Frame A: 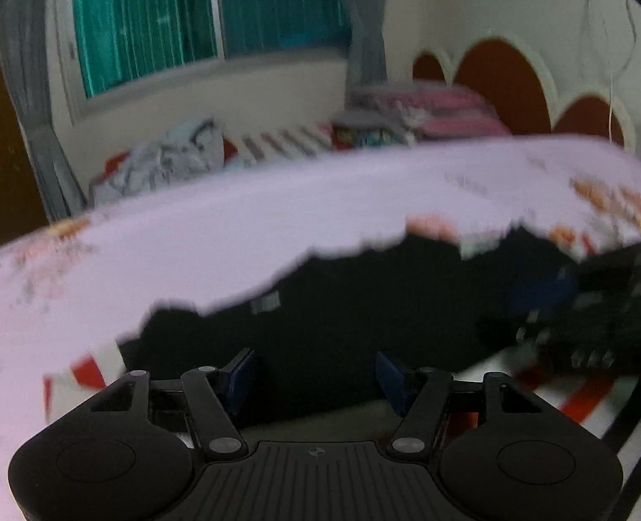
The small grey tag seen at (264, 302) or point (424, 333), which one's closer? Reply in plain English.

The closer one is point (424, 333).

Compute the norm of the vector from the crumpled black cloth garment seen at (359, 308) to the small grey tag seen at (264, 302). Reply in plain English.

Just about 2.7 inches.

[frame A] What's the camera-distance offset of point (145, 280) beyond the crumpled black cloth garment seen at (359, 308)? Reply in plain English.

It's 1.3 inches farther away.

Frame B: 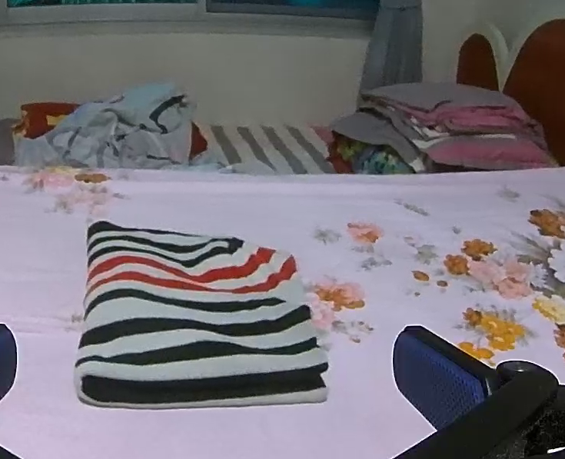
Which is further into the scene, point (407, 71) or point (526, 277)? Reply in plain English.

That would be point (407, 71).

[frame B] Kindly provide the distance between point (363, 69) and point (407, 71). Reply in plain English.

Straight line: 7.7 inches.

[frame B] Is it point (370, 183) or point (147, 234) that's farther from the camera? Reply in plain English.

Point (370, 183) lies farther out.

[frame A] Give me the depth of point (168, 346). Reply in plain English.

It's 7.3 inches away.

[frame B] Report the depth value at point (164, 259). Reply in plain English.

The camera is 24.8 inches from point (164, 259).

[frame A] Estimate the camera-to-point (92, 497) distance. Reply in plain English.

It's roughly 1.3 inches from the lens.

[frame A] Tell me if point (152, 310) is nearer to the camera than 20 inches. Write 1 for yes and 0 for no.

1

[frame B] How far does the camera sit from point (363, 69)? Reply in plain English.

Somewhere near 95.5 inches.

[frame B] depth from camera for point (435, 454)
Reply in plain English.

3.0 inches.

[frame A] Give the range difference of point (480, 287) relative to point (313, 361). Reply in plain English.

About 1.6 inches.

